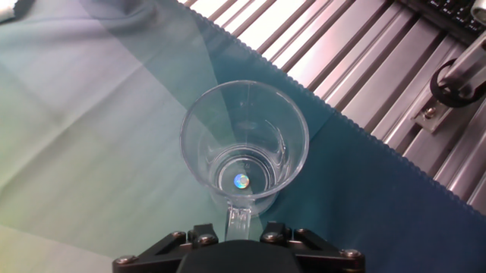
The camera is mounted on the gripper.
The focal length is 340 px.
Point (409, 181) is 0 centimeters above the table.
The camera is 35 centimeters above the table.
